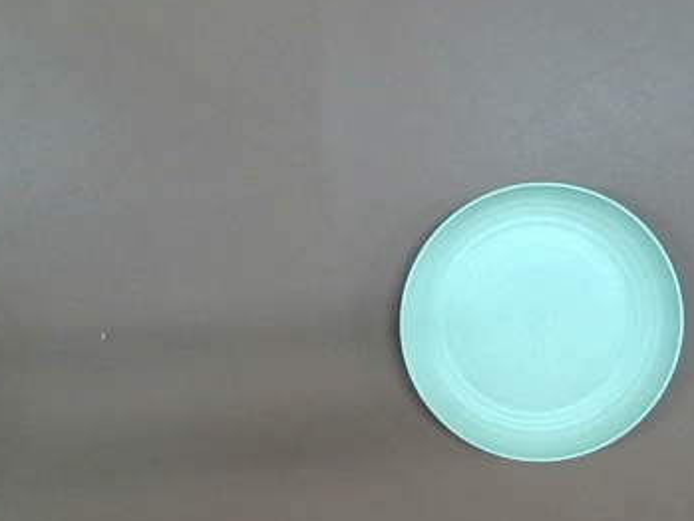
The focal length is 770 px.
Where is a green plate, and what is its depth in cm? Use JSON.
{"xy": [543, 299], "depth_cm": 63.2}
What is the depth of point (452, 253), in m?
0.628
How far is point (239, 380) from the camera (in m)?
0.661
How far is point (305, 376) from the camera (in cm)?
65.7
